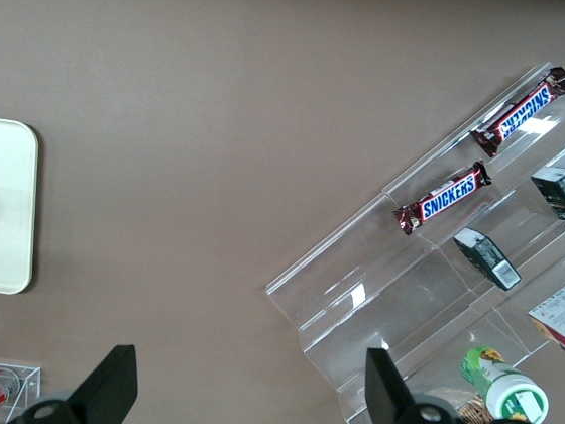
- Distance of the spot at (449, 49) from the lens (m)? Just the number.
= 0.566
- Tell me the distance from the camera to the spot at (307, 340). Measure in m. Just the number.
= 0.588
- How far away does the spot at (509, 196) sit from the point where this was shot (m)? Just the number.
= 0.582
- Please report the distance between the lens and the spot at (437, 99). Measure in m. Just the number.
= 0.577
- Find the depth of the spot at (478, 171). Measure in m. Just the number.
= 0.528
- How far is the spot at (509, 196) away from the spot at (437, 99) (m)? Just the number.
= 0.175
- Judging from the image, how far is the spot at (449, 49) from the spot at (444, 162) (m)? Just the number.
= 0.157
